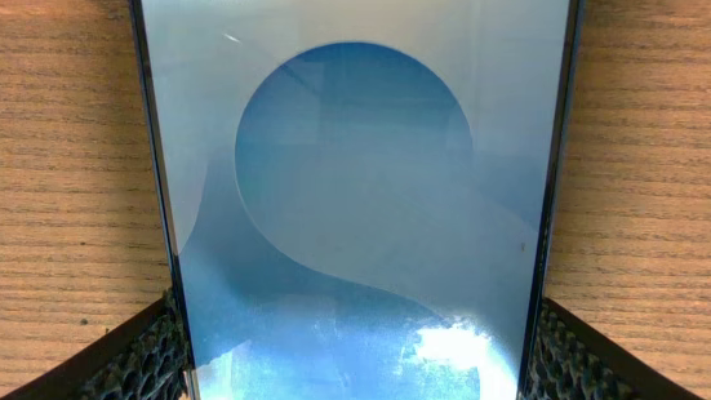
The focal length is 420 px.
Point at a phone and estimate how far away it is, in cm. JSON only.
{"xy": [358, 66], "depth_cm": 7.5}
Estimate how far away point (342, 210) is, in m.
0.083
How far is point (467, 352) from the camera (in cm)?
9.2
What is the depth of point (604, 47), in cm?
8.0
